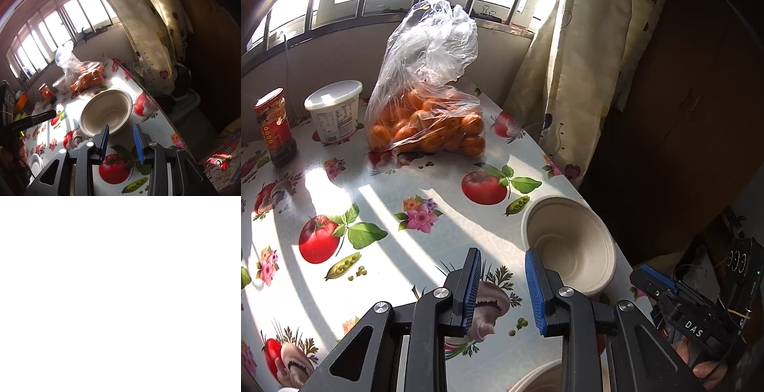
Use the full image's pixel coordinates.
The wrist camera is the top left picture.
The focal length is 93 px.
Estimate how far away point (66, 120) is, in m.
0.310
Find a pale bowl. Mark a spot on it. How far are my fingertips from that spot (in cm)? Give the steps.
Where the fingertips would meet: pixel (121, 127), depth: about 12.9 cm
Pale bowl: pixel (106, 111), depth: about 25.2 cm
Ahead = object depth - fingertip depth = 25.2 - 12.9 = 12.3 cm
Right of the fingertips: about -3.9 cm
Down from the fingertips: about -1.3 cm
Straight-line distance = sqrt(ahead^2 + right^2 + down^2) = sqrt(12.3^2 + (-3.9)^2 + (-1.3)^2) = 13.0 cm
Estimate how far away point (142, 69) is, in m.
0.423
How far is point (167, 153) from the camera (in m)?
0.063
